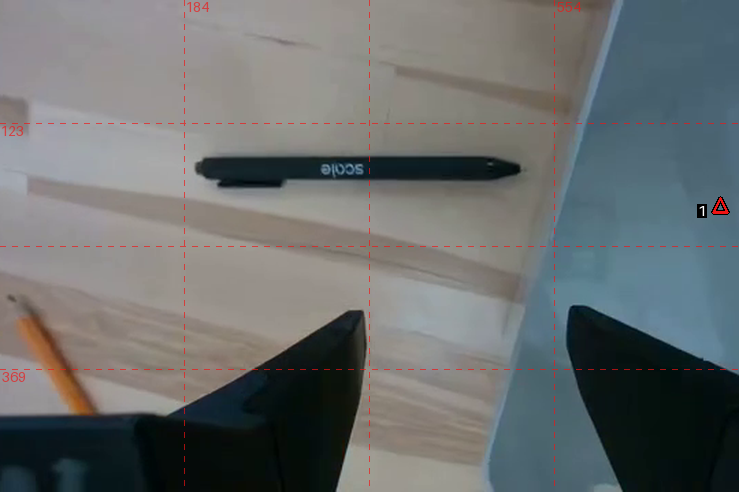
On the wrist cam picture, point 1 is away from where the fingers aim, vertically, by 1.1 cm up.
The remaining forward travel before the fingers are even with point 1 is 8.0 cm.
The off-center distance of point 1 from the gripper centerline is 11.2 cm to the right.
